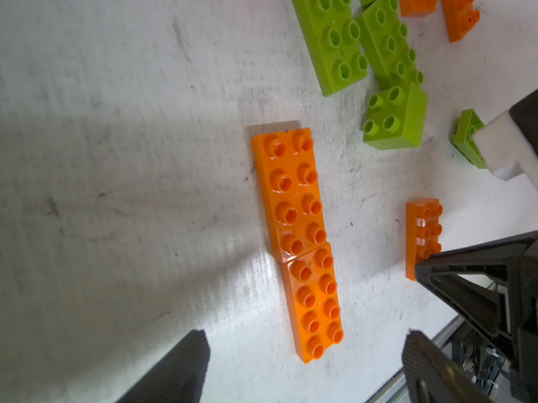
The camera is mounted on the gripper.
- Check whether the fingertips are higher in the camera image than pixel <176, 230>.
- no
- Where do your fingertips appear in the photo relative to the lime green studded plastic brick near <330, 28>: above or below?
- below
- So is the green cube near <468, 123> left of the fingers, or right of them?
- right
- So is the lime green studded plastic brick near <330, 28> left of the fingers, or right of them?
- right
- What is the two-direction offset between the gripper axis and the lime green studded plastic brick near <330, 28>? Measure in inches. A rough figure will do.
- 1 inch to the right and 4 inches up
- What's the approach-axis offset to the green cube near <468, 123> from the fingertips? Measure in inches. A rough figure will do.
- 7 inches
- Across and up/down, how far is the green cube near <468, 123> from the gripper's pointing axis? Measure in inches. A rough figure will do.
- 6 inches right, 2 inches up
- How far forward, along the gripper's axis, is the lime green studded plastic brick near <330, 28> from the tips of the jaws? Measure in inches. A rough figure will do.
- 3 inches
